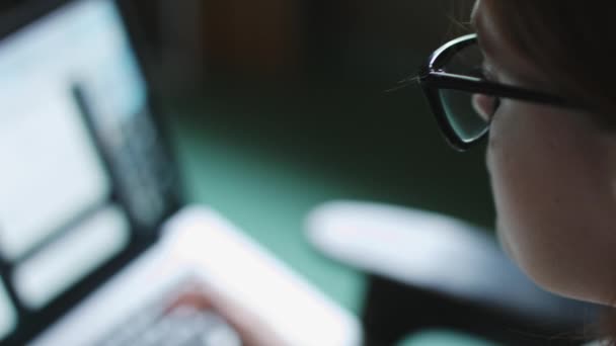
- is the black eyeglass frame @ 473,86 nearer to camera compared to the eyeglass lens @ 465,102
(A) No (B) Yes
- (B) Yes
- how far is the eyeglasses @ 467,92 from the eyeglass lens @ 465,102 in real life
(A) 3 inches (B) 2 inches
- (A) 3 inches
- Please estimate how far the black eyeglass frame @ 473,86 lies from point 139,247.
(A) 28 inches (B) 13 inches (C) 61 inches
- (B) 13 inches
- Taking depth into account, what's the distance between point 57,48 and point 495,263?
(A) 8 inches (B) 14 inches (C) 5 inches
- (B) 14 inches
